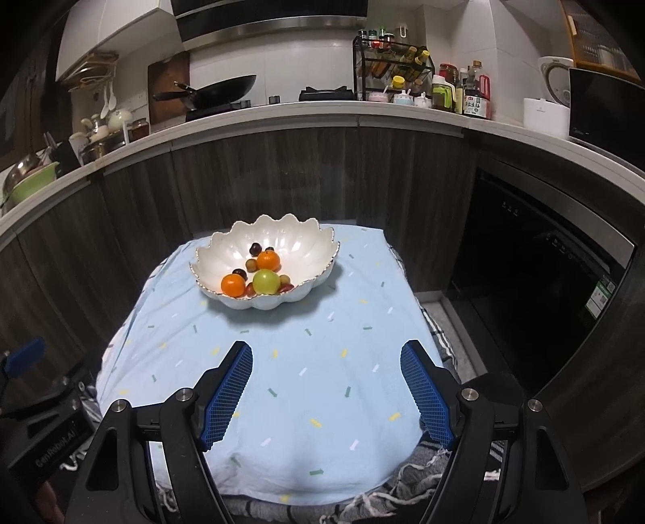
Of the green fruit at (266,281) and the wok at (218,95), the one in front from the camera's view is the green fruit.
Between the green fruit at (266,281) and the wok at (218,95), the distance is 81 centimeters.
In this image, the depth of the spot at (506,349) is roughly 59 centimeters.
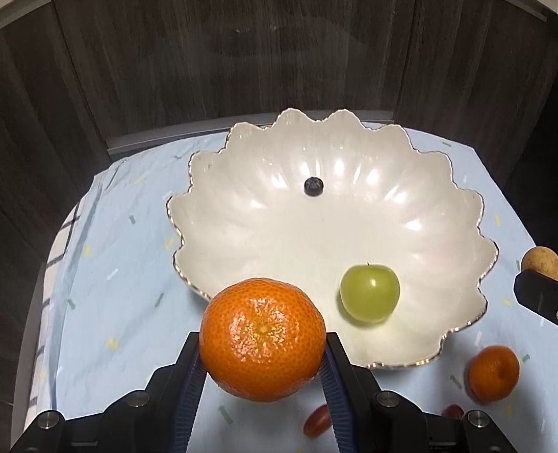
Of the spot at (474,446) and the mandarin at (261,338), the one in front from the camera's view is the spot at (474,446).
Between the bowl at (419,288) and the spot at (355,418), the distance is 23 centimeters.
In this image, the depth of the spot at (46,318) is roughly 25 centimeters.
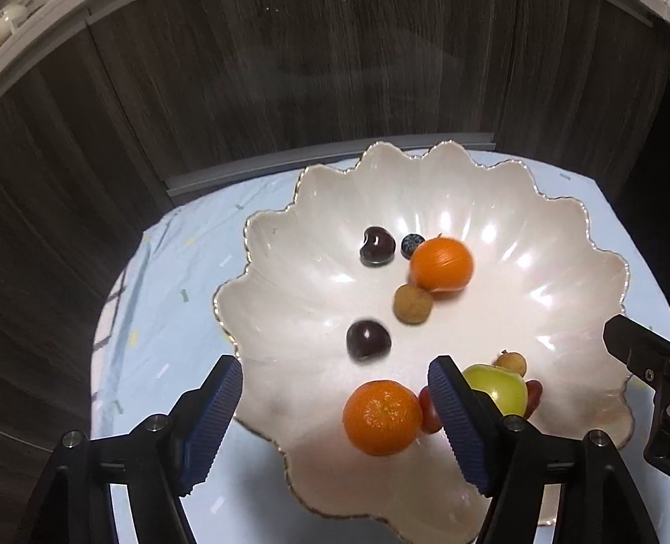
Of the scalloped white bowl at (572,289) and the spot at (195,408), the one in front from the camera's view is the spot at (195,408).
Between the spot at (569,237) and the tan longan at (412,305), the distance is 15 centimeters.
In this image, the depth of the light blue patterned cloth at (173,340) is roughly 24 centimeters.
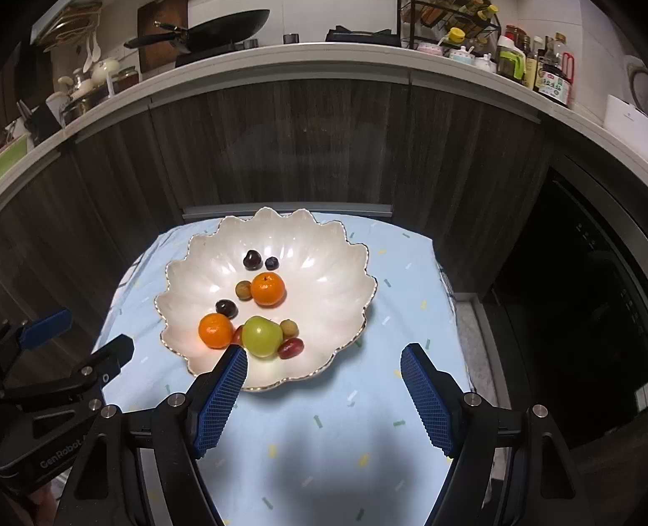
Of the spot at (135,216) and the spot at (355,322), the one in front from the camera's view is the spot at (355,322).
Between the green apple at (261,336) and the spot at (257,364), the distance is 4 centimeters.
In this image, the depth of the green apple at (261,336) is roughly 27 centimeters.
